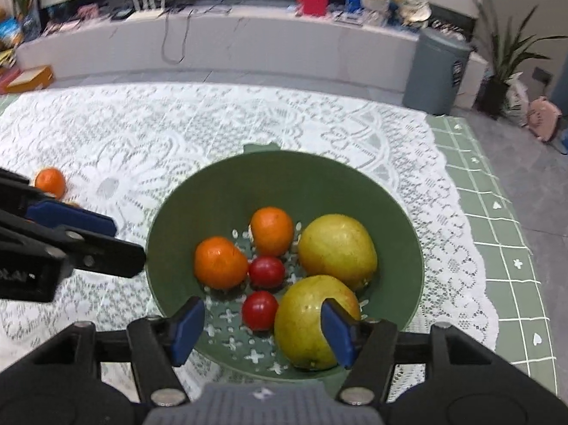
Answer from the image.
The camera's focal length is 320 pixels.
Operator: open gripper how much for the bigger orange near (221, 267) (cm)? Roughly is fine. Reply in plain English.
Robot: From the image, the width of the bigger orange near (221, 267) is estimated at 5 cm.
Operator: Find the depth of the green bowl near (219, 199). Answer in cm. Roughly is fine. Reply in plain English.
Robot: The range from the camera to the green bowl near (219, 199) is 29 cm.
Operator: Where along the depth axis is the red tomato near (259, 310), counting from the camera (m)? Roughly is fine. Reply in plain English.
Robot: The z-distance from the camera to the red tomato near (259, 310) is 0.24 m.
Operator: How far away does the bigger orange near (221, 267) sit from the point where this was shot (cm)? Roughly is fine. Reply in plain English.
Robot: The distance from the camera to the bigger orange near (221, 267) is 25 cm.
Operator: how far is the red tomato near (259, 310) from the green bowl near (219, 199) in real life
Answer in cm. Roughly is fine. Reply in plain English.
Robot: The distance of the green bowl near (219, 199) from the red tomato near (259, 310) is about 10 cm.
